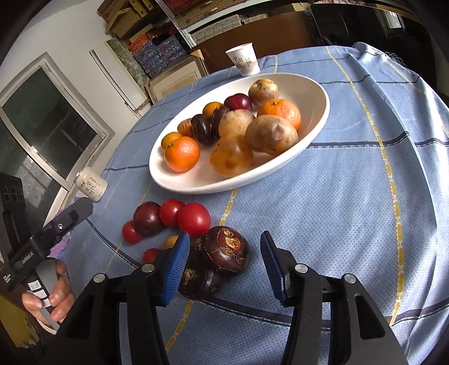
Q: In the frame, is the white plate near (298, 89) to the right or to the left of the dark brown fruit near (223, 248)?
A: right
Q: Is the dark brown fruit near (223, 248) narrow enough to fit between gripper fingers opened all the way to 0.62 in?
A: no
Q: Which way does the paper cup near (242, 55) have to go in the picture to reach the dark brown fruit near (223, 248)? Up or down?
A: down
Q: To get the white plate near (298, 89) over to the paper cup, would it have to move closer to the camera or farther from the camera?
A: farther
